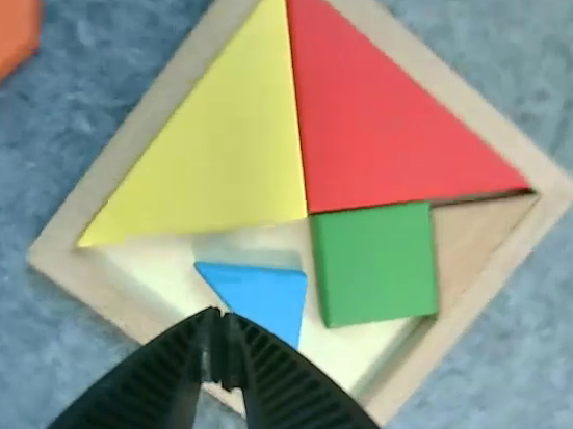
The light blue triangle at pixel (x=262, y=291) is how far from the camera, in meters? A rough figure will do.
0.14

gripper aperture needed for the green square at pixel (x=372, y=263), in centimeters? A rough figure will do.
4

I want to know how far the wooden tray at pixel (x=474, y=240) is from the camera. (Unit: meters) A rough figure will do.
0.14

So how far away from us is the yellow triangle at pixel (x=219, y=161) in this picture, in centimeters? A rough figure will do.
13

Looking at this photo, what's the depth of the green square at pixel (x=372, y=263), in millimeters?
140

